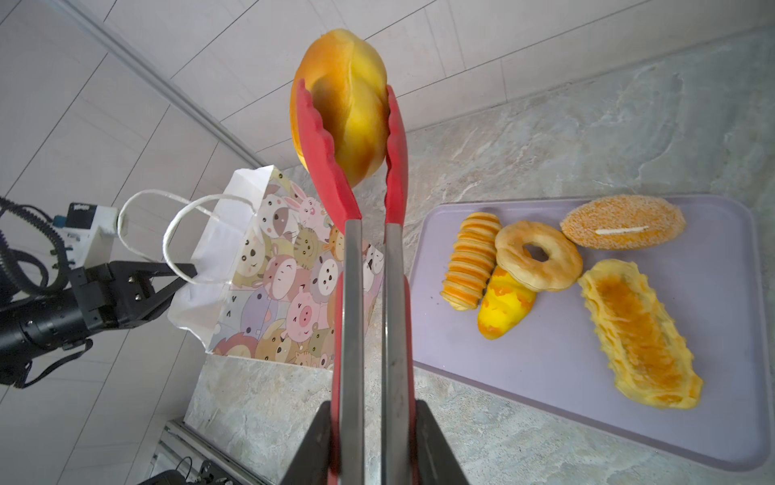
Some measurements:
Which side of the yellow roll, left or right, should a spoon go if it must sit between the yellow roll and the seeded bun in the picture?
right
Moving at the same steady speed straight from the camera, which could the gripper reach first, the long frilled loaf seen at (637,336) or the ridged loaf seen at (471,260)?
the long frilled loaf
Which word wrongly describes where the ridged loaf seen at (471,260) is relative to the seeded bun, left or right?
right
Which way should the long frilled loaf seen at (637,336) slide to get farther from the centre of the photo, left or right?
right
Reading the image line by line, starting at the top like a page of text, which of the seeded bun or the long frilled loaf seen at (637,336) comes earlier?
the seeded bun
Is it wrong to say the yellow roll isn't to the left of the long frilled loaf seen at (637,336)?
yes
